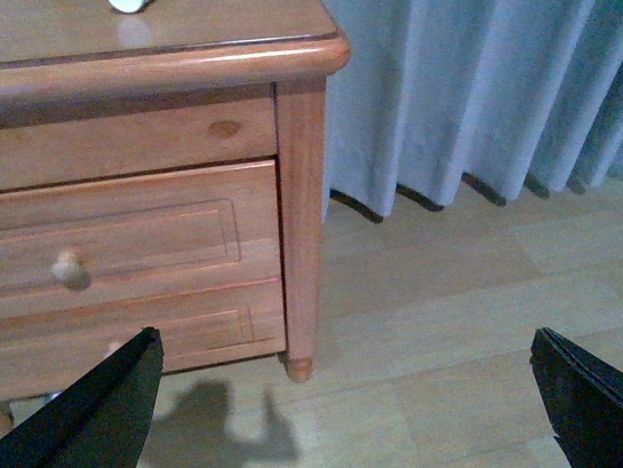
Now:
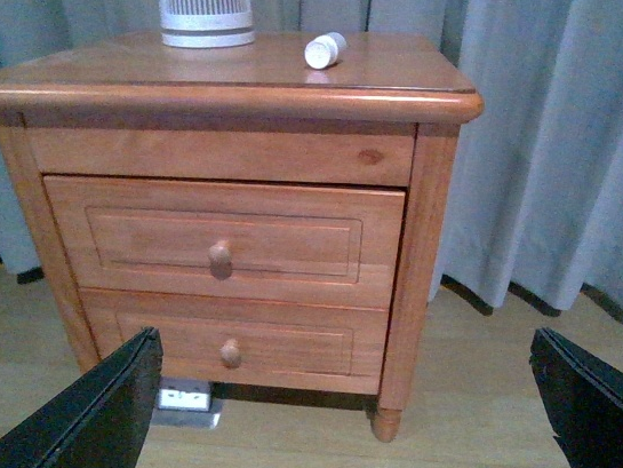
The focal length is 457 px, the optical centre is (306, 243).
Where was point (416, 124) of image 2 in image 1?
[273, 83]
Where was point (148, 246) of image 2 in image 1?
out of view
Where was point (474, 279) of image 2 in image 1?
[362, 191]
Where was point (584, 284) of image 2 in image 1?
[463, 174]
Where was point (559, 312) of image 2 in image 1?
[442, 207]
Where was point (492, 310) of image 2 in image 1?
[382, 218]
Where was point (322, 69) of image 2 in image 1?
[137, 12]
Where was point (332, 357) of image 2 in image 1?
[231, 332]
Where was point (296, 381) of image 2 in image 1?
[199, 360]
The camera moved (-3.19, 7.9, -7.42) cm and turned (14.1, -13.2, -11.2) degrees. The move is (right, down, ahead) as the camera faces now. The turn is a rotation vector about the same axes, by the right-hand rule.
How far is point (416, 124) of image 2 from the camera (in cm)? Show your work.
In image 1: (273, 83)
Lens distortion: small
Without the rotation = (273, 83) rotated by (-14.1, 13.2, 11.2) degrees = (398, 207)
Parallax in y = 207 − 124 = 83 px
Pixels from centre = 207 − 243 = -36 px
Depth = (focal length × move down − pixels from centre × move ahead) / parallax = (457 × 7.9 − (-36) × (-7.42)) / 83 = (3610.3 − 267.12) / 83 = 3343.18 / 83 = 40.3 cm
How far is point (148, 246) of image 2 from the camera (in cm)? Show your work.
In image 1: out of view, so can't triangulate
Depth ≈ 51.1 cm
